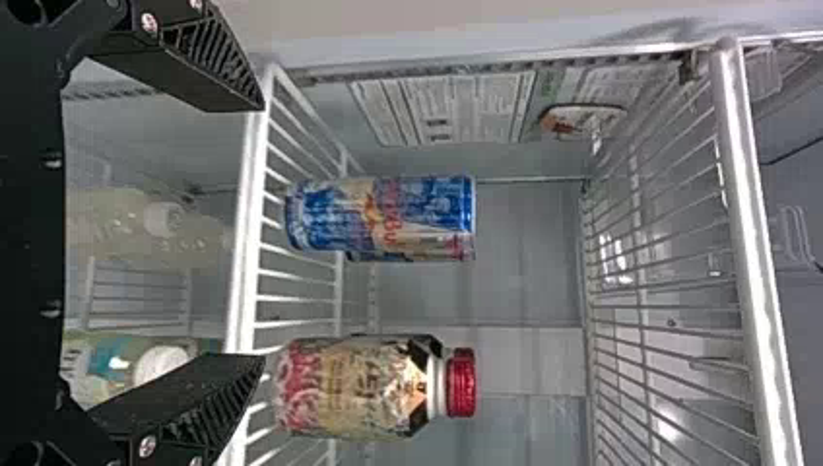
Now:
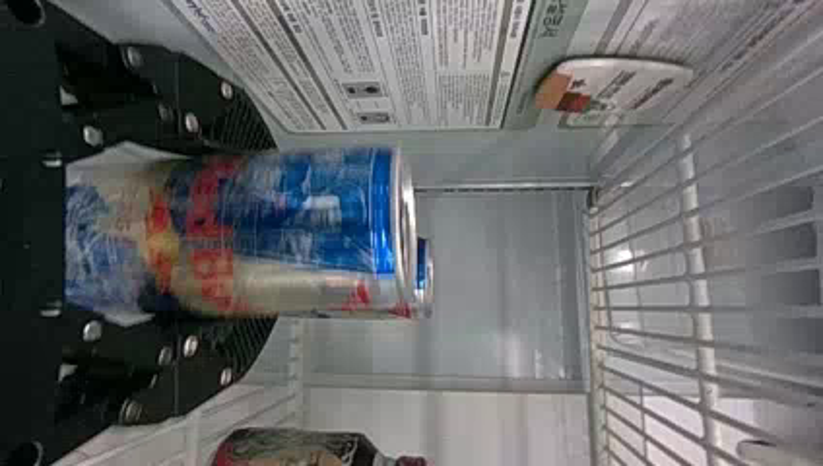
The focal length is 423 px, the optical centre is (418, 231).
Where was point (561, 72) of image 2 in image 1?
[551, 113]
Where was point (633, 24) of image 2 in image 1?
[588, 90]
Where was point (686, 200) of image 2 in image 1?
[632, 184]
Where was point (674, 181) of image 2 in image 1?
[626, 173]
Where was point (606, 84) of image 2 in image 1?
[578, 118]
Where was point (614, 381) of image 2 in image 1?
[600, 313]
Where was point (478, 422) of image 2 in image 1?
[505, 347]
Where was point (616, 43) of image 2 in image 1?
[581, 98]
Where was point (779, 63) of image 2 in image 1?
[663, 111]
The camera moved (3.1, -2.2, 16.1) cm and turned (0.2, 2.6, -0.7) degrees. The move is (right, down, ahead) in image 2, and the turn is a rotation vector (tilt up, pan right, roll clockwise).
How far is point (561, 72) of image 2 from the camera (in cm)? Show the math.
Same point in image 1: (551, 113)
Lens distortion: small
With the camera's turn undone = (551, 113) rotated by (-0.2, -2.6, 0.7) degrees = (531, 118)
Disparity in y = 118 − 72 = 46 px
Pixels from centre = 118 − 231 = -113 px
Depth = (focal length × move down − pixels from centre × move ahead) / disparity = (423 × (-2.2) − (-113) × 16.1) / 46 = (-930.6 − (-1819.3)) / 46 = 888.7 / 46 = 19.3 cm
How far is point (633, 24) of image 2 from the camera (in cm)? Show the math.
Same point in image 1: (588, 90)
Lens distortion: small
With the camera's turn undone = (588, 90) rotated by (-0.2, -2.6, 0.7) degrees = (568, 96)
Disparity in y = 96 − 24 = 72 px
Pixels from centre = 96 − 231 = -135 px
Depth = (focal length × move down − pixels from centre × move ahead) / disparity = (423 × (-2.2) − (-135) × 16.1) / 72 = (-930.6 − (-2173.5)) / 72 = 1242.9 / 72 = 17.3 cm
